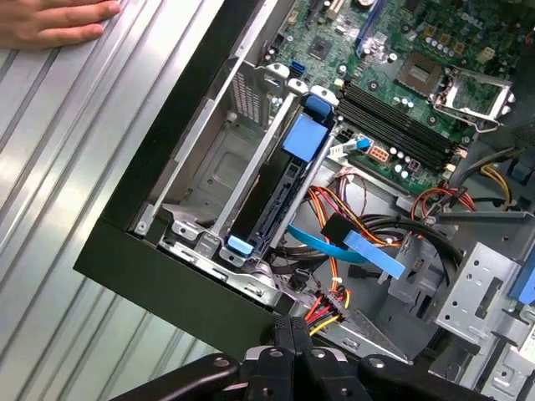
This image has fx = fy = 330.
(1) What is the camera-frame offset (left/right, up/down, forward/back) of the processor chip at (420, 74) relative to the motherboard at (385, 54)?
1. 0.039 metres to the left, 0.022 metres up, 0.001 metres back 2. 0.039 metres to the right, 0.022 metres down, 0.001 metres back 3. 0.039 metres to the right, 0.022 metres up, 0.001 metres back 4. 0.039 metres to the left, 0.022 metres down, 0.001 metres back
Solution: 2
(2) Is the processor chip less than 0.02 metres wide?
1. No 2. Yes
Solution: 1
